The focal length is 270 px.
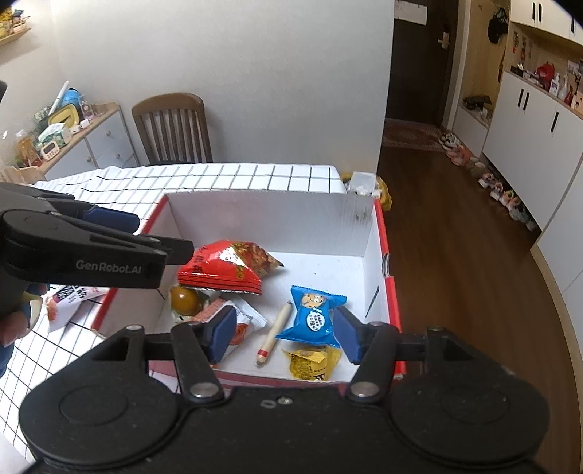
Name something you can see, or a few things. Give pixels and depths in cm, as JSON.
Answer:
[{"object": "yellow packet", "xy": [312, 365], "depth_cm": 23.8}, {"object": "red snack bag", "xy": [222, 270], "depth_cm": 28.6}, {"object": "white packet", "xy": [69, 301], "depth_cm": 28.9}, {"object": "wooden chair", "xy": [171, 128], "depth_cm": 108.9}, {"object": "blue cookie packet", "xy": [313, 317], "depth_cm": 26.5}, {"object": "sausage stick", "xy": [274, 331], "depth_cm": 29.0}]

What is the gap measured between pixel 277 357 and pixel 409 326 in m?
0.92

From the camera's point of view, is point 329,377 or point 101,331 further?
point 329,377

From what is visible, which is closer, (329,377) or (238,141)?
(329,377)

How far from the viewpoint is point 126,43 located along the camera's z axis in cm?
77.3

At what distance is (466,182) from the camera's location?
1.71m

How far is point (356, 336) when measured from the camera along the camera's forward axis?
9.3 centimetres

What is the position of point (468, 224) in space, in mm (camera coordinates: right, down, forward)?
(1130, -152, 1413)

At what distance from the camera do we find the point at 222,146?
119.0 centimetres

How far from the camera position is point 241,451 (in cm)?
3.9

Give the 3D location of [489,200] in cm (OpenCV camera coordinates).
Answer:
(148.7, -35.0, 156.2)

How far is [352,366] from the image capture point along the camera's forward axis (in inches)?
10.41

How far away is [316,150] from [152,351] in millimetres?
1216

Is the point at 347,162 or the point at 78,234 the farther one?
the point at 347,162

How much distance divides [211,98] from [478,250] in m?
1.58

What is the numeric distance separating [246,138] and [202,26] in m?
0.56

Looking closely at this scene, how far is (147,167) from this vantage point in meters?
0.57

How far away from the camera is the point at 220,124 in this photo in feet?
3.62
